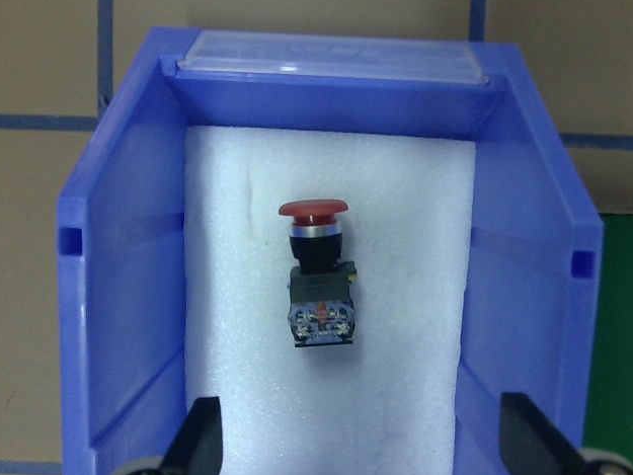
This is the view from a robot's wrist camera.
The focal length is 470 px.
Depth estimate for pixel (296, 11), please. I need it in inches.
approximately 11.8 in
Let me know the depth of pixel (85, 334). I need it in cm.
approximately 18.3 cm
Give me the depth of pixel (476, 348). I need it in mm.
approximately 266 mm
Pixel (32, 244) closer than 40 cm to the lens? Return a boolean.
true
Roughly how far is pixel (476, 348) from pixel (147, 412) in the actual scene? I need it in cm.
approximately 17.9 cm
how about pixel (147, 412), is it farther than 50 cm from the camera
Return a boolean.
false
